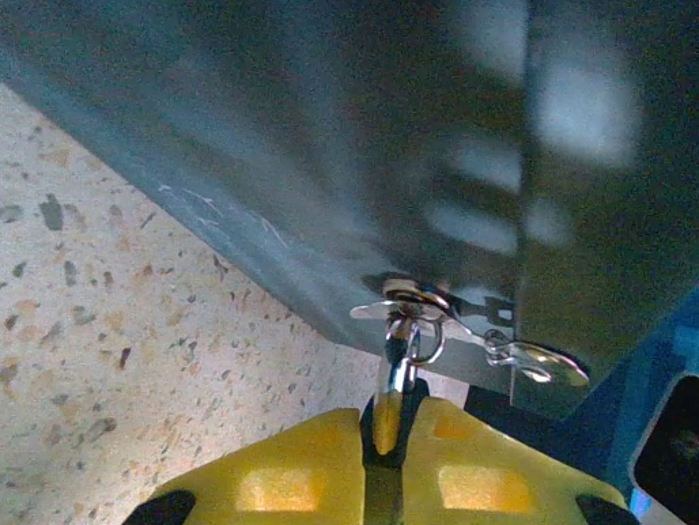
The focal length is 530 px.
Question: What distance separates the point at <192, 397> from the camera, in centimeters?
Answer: 11.2 cm.

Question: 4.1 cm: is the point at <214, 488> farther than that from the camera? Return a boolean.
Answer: True

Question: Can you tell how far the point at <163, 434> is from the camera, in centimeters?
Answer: Depth: 10.6 cm.

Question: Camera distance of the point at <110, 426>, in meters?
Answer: I'd say 0.092 m.

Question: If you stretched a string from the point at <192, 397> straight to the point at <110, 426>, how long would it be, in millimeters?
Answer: Straight line: 21 mm.

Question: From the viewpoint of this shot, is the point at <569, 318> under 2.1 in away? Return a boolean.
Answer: False

